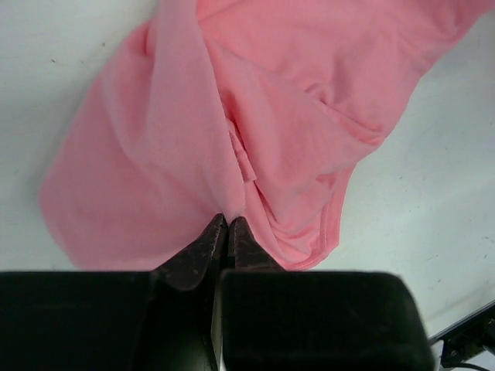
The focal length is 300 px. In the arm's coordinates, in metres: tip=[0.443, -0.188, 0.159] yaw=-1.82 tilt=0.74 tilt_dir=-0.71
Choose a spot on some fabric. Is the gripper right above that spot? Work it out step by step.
Fabric: at (234, 108)
Going straight down, the gripper lands at: (204, 197)
Error right in the image ≈ 0.044 m
Error up in the image ≈ 0.057 m
Image right, in the arm's axes = (cos(yaw), sin(yaw)) = (cos(-1.82), sin(-1.82)) = (-0.247, -0.969)
Image up, in the arm's axes = (-sin(yaw), cos(yaw)) = (0.969, -0.247)
Move = error right * image right + error up * image up = 0.044 * (-0.247, -0.969) + 0.057 * (0.969, -0.247) = (0.044, -0.057) m
Target = tip + move = (0.443, -0.188) + (0.044, -0.057) = (0.487, -0.245) m
Distance to move = sqrt(0.044^2 + (-0.057)^2) = 0.072 m
Lined up (within 0.02 m)? 0.072 >= 0.02, so no
